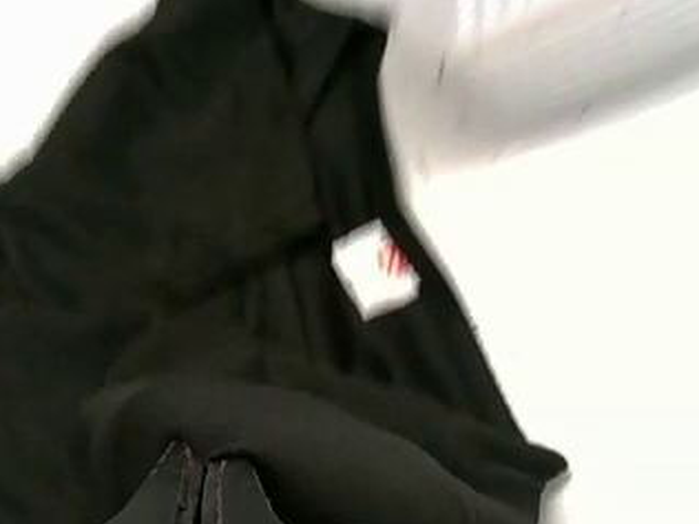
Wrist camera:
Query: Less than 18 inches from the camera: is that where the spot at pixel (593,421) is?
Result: Yes
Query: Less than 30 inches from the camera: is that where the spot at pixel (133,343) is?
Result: Yes
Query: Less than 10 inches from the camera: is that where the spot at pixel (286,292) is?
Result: No
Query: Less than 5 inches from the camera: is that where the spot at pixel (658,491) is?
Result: No
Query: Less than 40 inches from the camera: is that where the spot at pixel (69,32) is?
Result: Yes
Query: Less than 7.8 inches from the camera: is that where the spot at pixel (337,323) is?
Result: No
